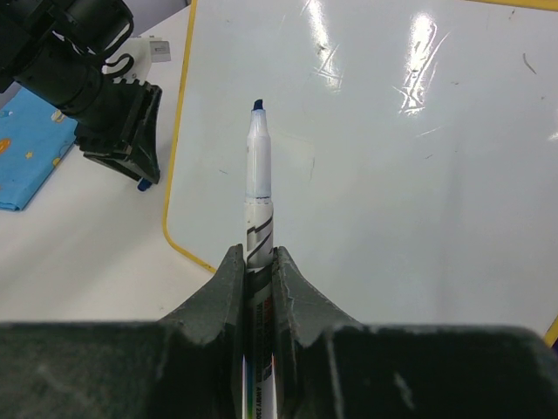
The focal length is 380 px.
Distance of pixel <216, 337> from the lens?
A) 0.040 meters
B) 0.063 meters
B
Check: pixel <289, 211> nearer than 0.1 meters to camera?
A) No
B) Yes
A
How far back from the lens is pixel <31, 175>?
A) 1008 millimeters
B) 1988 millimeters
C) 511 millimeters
C
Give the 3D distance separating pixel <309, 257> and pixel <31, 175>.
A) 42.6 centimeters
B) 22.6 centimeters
A
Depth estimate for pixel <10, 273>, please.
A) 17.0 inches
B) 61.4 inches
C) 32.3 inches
A
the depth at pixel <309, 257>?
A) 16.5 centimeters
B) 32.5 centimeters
B
